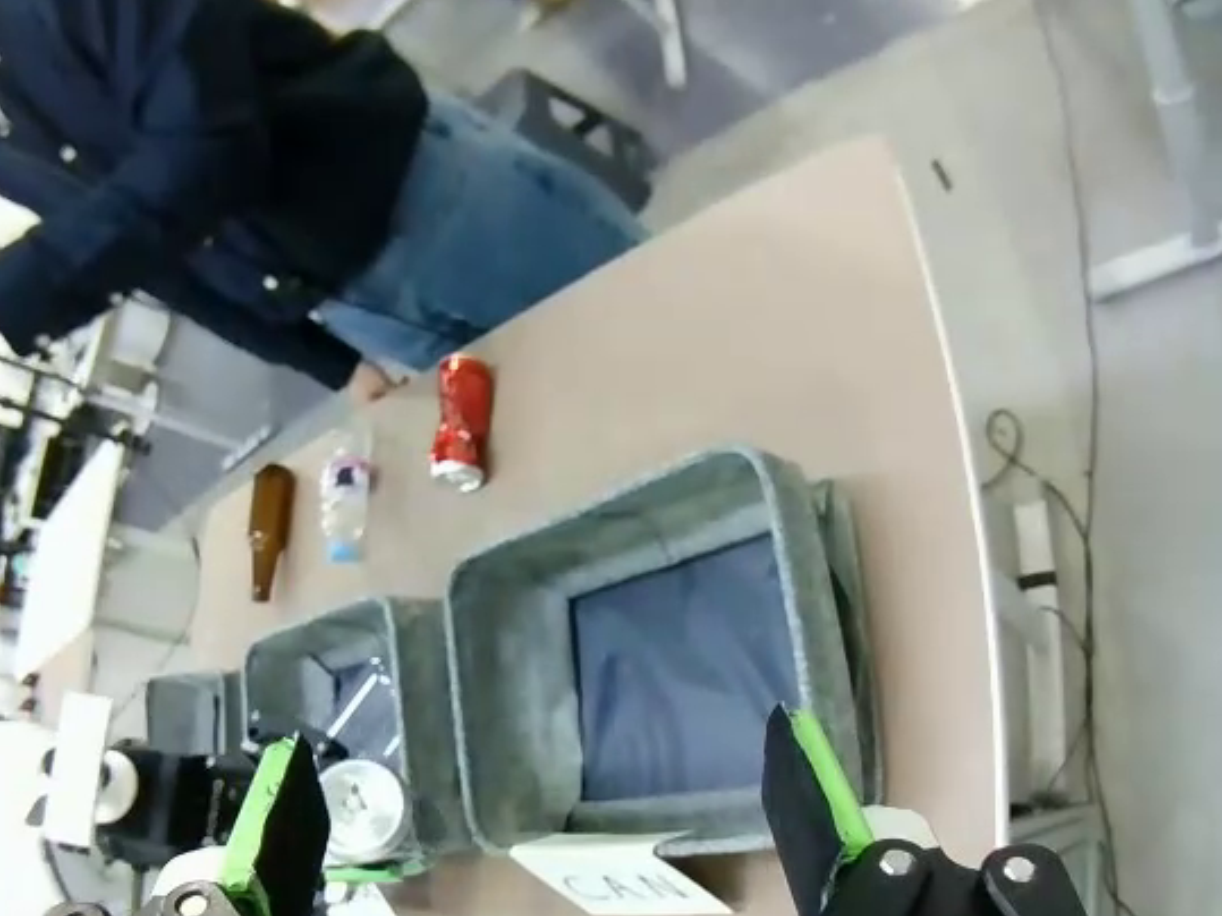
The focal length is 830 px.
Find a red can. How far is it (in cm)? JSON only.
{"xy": [459, 420], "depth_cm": 78.9}
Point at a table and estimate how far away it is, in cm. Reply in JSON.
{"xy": [762, 357], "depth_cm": 58.4}
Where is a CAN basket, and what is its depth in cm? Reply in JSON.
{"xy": [513, 674], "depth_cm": 64.0}
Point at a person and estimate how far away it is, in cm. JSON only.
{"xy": [196, 153], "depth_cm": 62.3}
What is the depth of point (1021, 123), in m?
1.286
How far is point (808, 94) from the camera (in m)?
1.718
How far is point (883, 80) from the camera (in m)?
1.558
